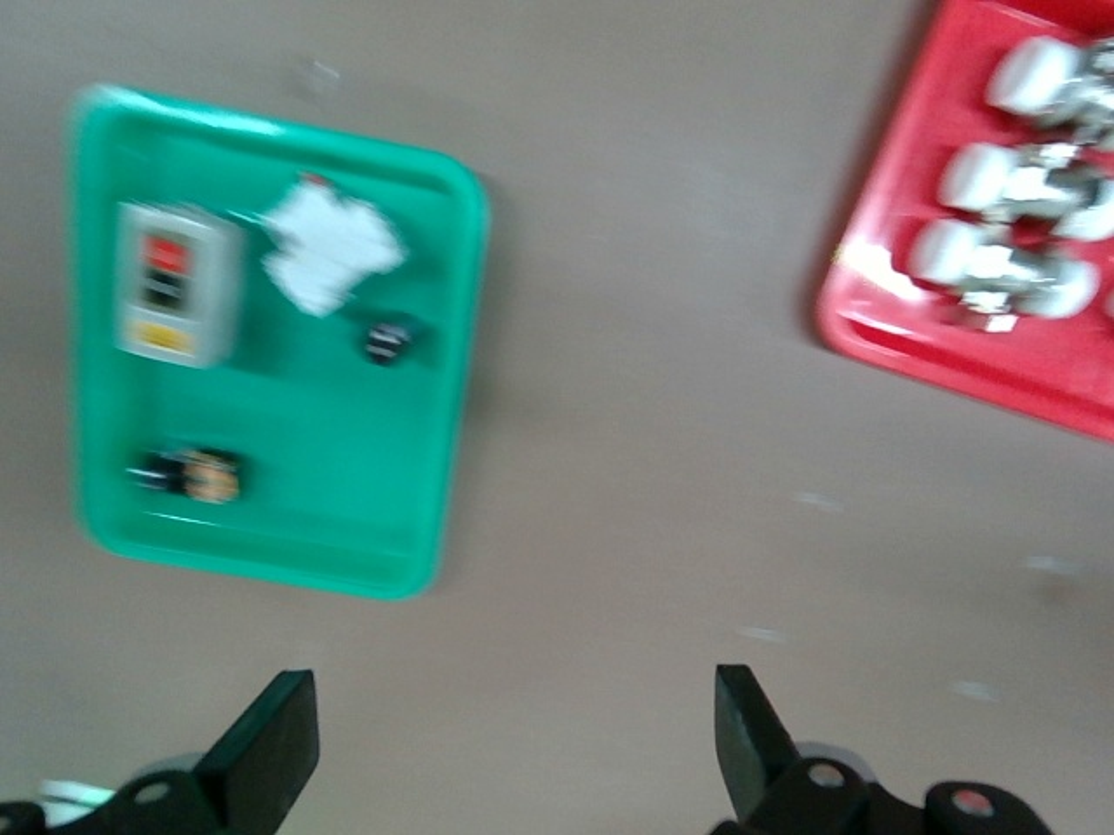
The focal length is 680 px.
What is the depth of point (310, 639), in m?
0.570
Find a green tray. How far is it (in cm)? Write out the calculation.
Pixel: (263, 524)
Edge pixels: (220, 571), (288, 122)
Apparent span = √((288 − 220)² + (571 − 122)²) = 454 px
Physical span ≈ 33.1 cm
Distance = focal length × physical span / apparent span = 680 × 33.1 / 454 = 49.6 cm
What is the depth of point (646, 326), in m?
0.491
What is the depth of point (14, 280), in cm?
47.9
